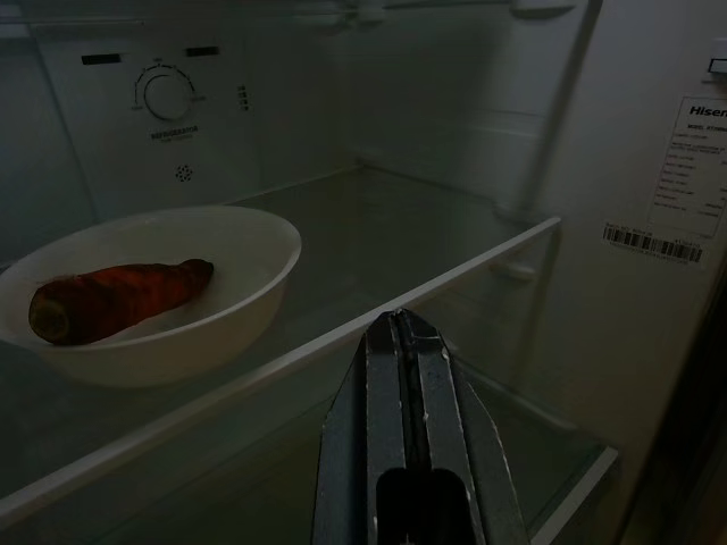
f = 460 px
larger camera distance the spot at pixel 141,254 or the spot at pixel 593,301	the spot at pixel 593,301
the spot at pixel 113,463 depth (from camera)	198 millimetres
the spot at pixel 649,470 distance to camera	430 millimetres
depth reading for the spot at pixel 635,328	389 millimetres
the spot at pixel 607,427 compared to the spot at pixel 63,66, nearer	the spot at pixel 63,66
